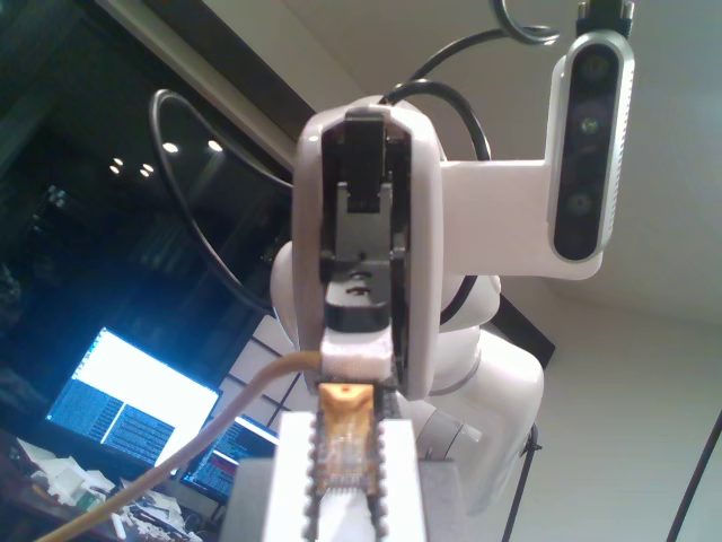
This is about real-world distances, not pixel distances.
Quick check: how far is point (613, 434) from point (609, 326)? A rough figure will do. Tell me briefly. I'd say 0.5 m.
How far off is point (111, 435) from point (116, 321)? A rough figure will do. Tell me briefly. I'd say 0.6 m.
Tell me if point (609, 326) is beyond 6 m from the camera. No.
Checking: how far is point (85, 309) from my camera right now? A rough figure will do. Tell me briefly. Estimated at 2.4 m.
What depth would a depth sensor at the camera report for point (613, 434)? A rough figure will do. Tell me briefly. That's 2.6 m.
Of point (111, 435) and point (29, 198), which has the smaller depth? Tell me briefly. The closer one is point (111, 435).
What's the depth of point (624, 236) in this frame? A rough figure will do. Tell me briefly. 2.4 m, roughly.
